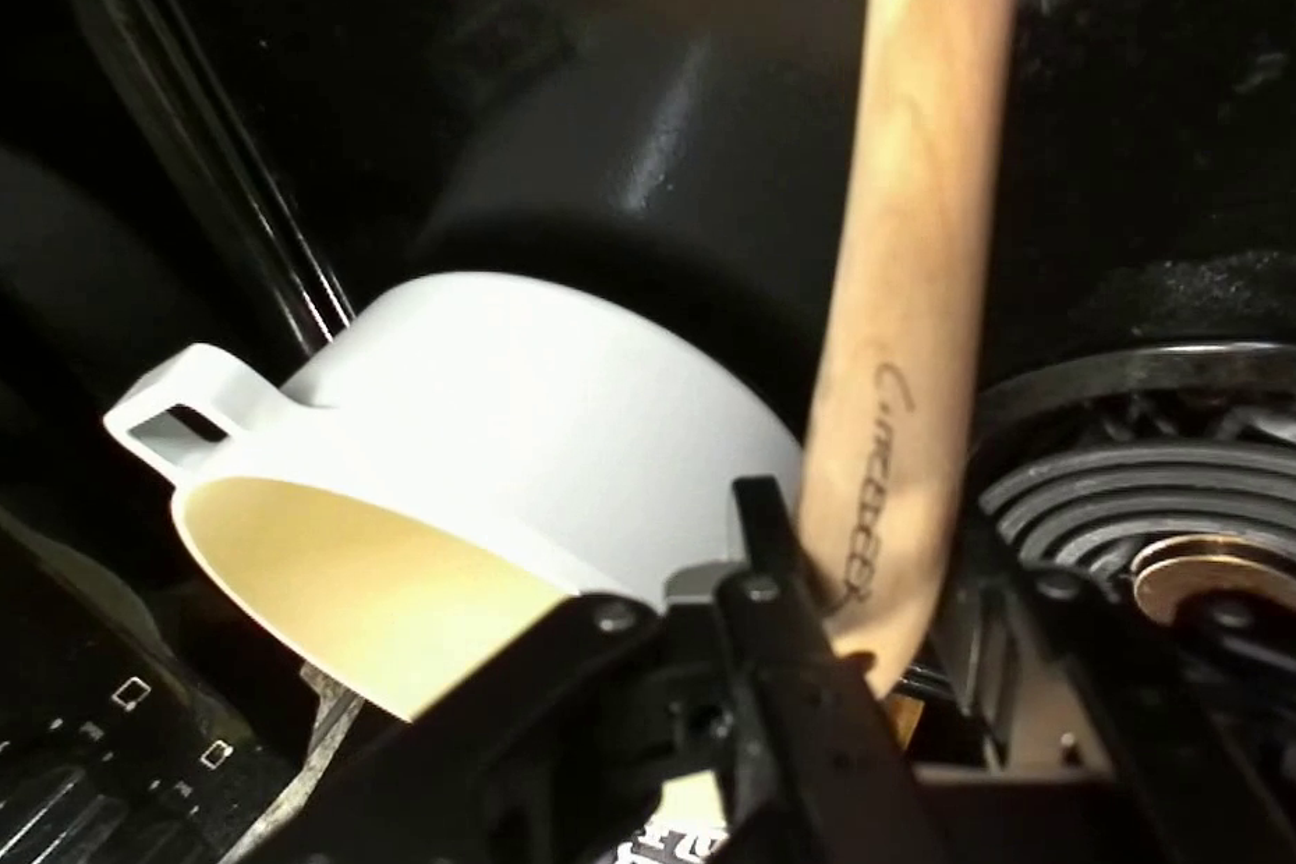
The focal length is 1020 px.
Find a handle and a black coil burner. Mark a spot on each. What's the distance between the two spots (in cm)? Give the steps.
Handle: pixel (905, 318), depth: about 14.0 cm
Black coil burner: pixel (1252, 478), depth: about 30.4 cm
Difference in the image plane: about 14.3 cm
Depth difference = 30.4 - 14.0 = 16.4 cm
Total distance = sqrt(difference in the image plane^2 + depth difference^2) = sqrt(14.3^2 + 16.4^2) = 21.8 cm
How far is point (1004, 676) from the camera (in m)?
0.135
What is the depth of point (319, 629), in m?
0.454
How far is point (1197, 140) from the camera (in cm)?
24.0
